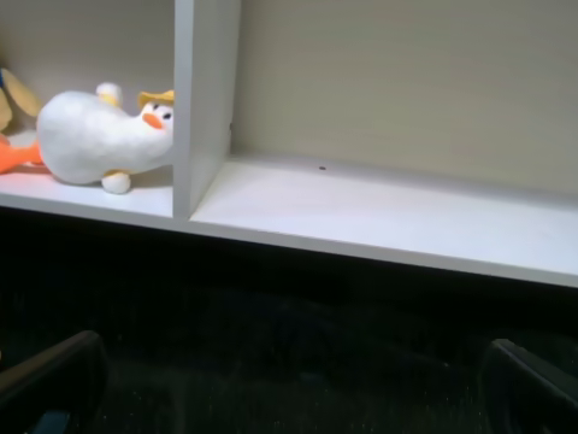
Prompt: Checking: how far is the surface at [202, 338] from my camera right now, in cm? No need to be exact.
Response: Roughly 33 cm.

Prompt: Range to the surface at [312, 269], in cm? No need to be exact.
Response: Roughly 43 cm.

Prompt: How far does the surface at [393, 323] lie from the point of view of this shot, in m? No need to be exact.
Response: Roughly 0.37 m.

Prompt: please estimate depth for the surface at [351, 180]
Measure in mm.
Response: Roughly 445 mm.

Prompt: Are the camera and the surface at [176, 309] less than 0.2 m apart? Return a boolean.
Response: False

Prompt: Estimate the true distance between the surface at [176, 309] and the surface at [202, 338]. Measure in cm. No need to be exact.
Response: Roughly 4 cm.

